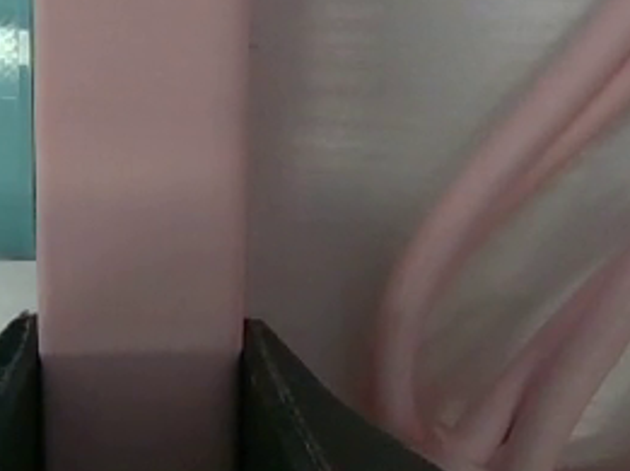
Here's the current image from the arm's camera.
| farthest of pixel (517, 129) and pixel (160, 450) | Pixel (517, 129) |
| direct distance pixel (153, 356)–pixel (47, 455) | 0.020m |
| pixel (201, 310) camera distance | 0.122m |
